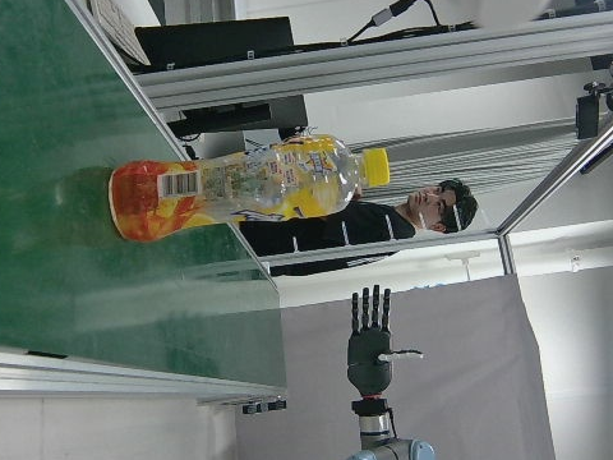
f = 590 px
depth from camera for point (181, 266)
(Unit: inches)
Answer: 25.5 inches
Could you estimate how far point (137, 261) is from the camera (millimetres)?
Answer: 506 millimetres
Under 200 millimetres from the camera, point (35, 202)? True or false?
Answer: False
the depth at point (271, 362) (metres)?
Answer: 1.319 metres
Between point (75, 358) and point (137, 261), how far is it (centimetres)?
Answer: 14.6 centimetres
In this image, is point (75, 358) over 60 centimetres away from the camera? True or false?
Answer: False
